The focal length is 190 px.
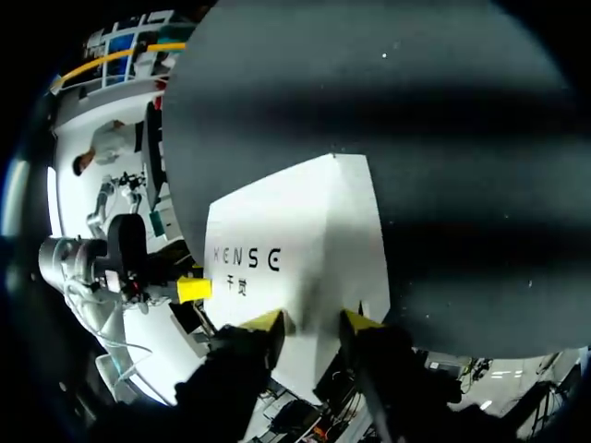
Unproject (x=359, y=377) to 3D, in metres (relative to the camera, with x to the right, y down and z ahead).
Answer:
(0.020, 0.055, 0.059)

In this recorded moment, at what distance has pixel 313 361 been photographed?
0.09m

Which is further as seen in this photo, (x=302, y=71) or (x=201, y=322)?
(x=201, y=322)

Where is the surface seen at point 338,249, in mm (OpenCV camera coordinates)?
(16, 7, 102)

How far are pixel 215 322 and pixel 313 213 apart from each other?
17.7 centimetres

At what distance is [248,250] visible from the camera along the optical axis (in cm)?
14.1

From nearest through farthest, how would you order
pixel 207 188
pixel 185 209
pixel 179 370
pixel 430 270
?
pixel 430 270
pixel 207 188
pixel 185 209
pixel 179 370

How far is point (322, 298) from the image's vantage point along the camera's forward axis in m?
0.09

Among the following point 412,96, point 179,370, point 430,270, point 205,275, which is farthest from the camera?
point 179,370

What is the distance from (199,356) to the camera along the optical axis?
8.480 feet

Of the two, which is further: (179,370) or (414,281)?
(179,370)

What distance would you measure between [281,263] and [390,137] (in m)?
0.11

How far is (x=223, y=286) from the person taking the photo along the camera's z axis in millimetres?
172

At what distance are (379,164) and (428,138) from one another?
4.3 centimetres

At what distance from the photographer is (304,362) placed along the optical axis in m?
0.10

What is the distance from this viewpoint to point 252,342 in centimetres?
7.1

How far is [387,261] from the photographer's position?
15.5 cm

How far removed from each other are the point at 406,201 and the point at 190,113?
0.44 meters

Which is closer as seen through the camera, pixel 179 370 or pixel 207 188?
pixel 207 188

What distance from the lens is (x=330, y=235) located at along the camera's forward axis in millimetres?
98

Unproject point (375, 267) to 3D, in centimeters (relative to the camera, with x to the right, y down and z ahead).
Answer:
(4.7, 2.2, 12.9)

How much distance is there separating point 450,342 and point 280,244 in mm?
190
